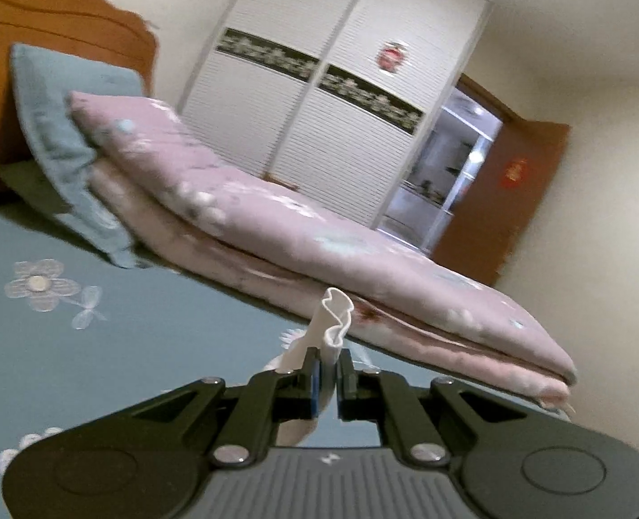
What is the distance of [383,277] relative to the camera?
79.2cm

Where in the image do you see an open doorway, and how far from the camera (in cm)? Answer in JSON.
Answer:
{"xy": [444, 176], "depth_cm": 401.0}

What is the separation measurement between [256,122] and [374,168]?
860 mm

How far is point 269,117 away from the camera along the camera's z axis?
6.872 ft

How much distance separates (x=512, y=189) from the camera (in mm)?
2434

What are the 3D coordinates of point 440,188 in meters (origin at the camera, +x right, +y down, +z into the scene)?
(1.549, -0.928, 4.070)

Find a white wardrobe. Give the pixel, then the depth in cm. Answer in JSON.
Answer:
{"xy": [334, 85], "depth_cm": 202.4}

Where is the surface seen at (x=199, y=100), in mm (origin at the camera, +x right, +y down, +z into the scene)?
(-835, -1108, 2032)

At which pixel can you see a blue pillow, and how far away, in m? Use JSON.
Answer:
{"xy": [55, 144], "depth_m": 0.547}

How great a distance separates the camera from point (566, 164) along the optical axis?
1.962m

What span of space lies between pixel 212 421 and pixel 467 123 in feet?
14.275

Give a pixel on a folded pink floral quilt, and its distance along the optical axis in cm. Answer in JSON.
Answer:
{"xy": [287, 225], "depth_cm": 76.1}

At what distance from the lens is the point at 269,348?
2.133 ft

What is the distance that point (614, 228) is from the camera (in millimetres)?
1424

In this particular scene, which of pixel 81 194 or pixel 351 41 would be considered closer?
pixel 81 194

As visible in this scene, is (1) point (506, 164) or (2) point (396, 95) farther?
(1) point (506, 164)

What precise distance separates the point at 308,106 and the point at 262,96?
323mm

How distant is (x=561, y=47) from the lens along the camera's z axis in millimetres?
1749

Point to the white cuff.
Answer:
(336, 318)

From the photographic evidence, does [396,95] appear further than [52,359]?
Yes

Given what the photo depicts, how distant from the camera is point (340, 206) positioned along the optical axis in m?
2.300

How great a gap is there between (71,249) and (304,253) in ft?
1.786
